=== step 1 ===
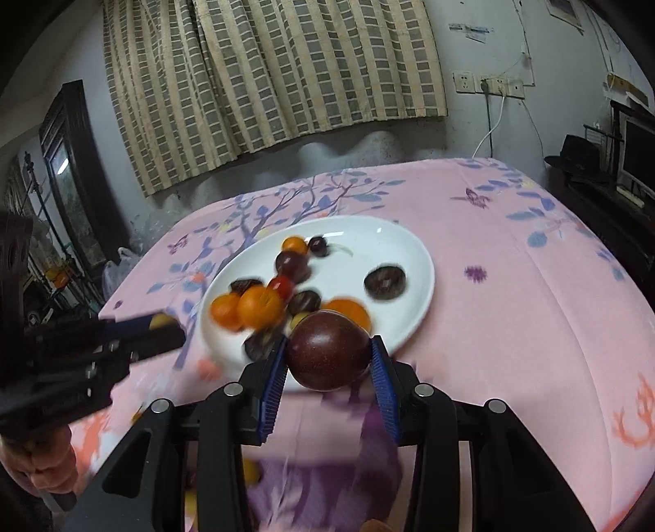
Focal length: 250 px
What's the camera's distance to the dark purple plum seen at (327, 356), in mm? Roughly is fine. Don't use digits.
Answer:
one hundred two millimetres
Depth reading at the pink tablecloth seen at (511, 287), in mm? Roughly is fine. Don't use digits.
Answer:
two hundred seven millimetres
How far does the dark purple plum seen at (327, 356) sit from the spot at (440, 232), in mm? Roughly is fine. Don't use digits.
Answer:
two hundred seventy-four millimetres
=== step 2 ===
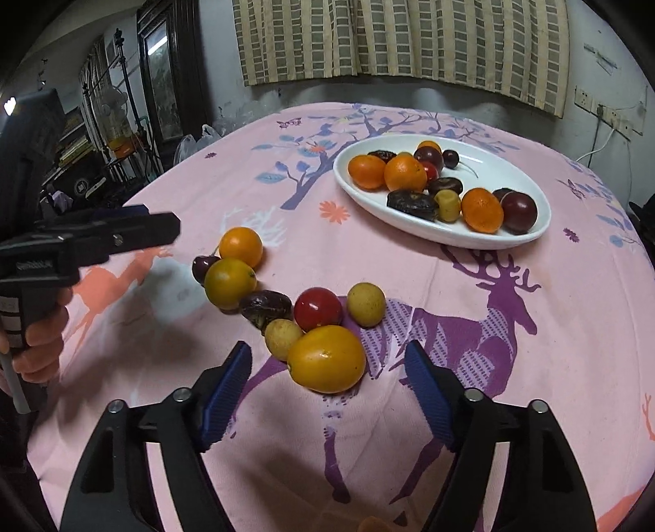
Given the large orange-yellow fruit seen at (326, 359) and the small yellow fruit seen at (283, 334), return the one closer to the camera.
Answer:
the large orange-yellow fruit
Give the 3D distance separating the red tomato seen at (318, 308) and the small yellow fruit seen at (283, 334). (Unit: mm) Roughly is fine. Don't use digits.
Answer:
twenty-five millimetres
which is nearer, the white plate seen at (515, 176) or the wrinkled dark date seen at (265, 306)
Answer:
the wrinkled dark date
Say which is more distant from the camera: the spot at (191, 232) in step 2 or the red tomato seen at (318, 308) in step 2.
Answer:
the spot at (191, 232) in step 2
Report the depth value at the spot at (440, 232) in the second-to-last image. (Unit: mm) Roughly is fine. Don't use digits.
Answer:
three hundred eleven millimetres
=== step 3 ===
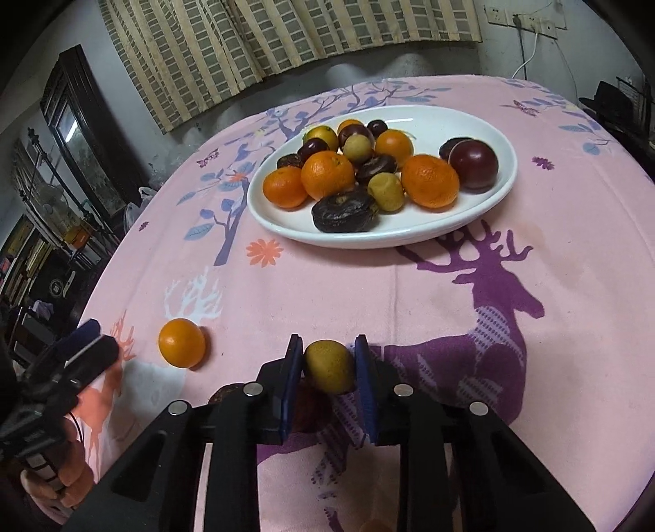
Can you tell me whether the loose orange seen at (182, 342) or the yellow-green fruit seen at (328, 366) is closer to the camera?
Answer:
the yellow-green fruit
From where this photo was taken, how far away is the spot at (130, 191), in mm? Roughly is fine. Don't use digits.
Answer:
one thousand one hundred four millimetres
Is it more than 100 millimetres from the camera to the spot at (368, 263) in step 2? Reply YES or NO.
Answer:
YES
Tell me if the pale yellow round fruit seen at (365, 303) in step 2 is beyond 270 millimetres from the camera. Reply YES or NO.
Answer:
NO
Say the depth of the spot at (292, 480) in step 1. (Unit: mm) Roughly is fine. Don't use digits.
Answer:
one hundred thirty-three millimetres
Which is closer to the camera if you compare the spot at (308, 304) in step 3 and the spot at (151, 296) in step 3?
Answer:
the spot at (308, 304) in step 3
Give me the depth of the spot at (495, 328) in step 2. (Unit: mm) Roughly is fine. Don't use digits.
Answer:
one hundred forty-four millimetres
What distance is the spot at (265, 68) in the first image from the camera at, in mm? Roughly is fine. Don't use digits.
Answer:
six hundred thirty-one millimetres
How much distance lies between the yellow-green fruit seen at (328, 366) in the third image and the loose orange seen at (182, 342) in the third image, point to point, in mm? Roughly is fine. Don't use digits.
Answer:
one hundred ten millimetres
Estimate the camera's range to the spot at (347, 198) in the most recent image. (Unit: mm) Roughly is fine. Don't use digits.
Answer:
one hundred seventy-one millimetres
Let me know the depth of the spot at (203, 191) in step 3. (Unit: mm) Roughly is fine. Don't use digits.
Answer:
three hundred fifty-two millimetres
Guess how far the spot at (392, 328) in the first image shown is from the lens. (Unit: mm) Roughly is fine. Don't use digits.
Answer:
two hundred eight millimetres
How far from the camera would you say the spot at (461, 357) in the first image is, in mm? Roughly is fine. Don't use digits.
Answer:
one hundred seventy-six millimetres
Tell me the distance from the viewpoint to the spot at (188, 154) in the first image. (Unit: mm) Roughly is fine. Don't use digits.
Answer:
eight hundred millimetres
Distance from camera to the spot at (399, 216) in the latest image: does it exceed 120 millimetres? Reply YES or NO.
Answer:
YES
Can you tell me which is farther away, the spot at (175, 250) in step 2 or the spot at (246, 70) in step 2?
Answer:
the spot at (246, 70) in step 2
